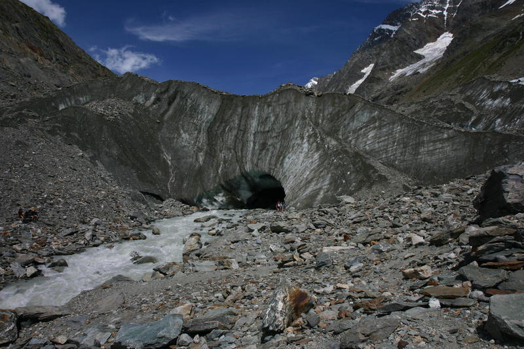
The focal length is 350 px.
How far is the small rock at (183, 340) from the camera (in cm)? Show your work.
Endpoints: (176, 340), (193, 340)
Physical size ≈ 33.7 cm
Apparent size = 193 - 176 = 17 px
Depth = focal length * physical size / apparent size = 350 * 33.7 / 17 = 693.8 cm
